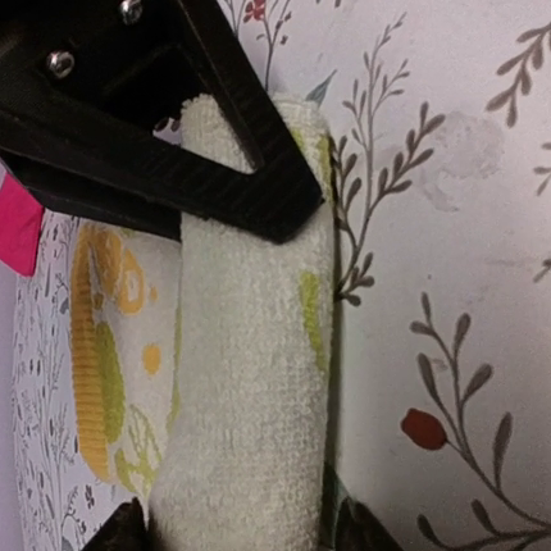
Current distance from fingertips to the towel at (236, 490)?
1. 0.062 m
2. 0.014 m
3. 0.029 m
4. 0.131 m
2
